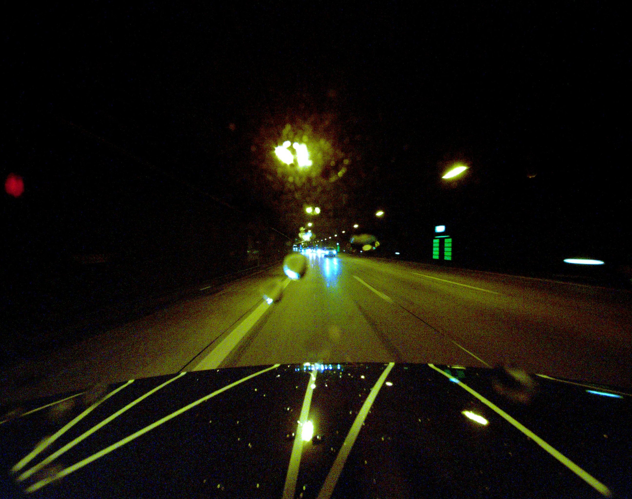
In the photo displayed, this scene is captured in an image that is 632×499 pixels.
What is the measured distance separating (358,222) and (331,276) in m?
16.0

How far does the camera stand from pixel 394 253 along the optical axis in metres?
30.1

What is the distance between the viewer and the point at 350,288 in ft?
30.8

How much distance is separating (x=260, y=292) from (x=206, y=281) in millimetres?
3287

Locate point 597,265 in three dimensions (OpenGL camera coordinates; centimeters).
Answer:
(1081, -52, -857)

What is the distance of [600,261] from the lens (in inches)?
333

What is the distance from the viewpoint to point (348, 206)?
56.9 ft

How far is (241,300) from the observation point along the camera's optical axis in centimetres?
773

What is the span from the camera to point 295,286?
10.3 meters

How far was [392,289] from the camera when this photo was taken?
29.5ft

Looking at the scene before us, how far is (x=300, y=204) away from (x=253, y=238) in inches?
206

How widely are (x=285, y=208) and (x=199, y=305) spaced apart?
504 inches

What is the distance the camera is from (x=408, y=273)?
14435 mm

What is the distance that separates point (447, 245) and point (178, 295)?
18849 millimetres

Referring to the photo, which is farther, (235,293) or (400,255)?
(400,255)

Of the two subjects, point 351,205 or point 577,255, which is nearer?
point 577,255

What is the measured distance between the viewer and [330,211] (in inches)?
777

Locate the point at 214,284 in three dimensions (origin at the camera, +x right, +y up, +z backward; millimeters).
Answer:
(-4853, -1562, -10524)

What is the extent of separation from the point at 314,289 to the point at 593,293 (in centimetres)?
948

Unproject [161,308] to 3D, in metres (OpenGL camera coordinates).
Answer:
(-4.47, -1.62, -6.36)

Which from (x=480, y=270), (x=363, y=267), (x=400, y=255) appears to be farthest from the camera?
(x=400, y=255)

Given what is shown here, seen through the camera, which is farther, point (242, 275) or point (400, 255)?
point (400, 255)

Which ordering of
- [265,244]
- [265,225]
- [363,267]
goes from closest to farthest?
[363,267] → [265,225] → [265,244]
